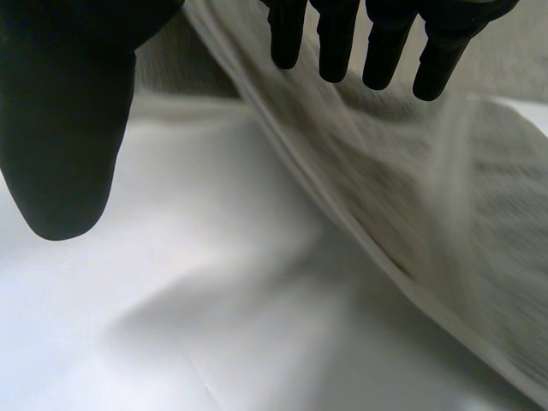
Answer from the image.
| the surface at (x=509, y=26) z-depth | 49.8 cm. |
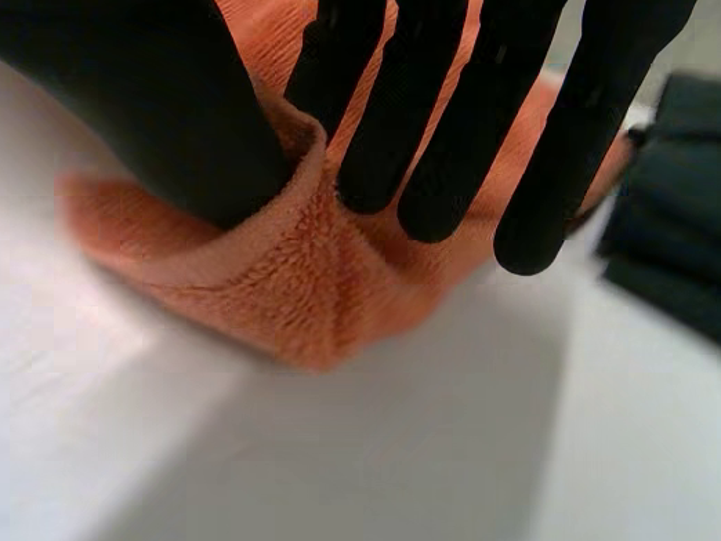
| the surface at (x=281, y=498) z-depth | 10.8 cm. |
